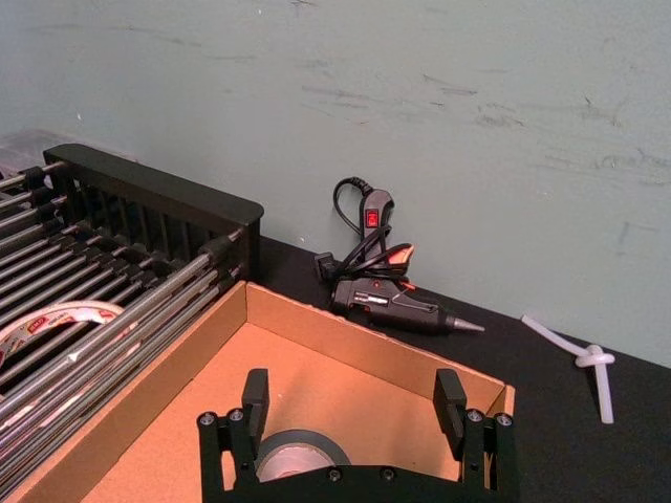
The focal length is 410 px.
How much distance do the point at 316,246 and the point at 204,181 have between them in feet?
0.46

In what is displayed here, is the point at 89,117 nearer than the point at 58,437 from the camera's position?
No

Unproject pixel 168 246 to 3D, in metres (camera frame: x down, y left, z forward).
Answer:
(-0.009, 0.142, 0.343)

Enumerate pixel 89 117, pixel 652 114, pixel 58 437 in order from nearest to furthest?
pixel 58 437 < pixel 652 114 < pixel 89 117

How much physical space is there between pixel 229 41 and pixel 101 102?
19.2cm

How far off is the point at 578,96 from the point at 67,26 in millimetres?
469

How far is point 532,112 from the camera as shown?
278mm

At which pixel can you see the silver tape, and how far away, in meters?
[297,456], 0.218 meters

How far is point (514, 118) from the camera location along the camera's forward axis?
0.932 ft

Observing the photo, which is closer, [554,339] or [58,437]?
[58,437]

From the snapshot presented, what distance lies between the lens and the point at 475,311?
37.1 cm

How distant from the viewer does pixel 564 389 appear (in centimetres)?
30.8

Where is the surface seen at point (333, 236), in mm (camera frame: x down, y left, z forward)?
(-21, 4, 401)

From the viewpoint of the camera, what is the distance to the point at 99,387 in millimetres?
214

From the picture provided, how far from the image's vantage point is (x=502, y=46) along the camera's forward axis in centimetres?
26.6

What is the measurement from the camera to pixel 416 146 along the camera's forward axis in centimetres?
32.2

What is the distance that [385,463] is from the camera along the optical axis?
0.25m

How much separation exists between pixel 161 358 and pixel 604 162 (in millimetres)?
311
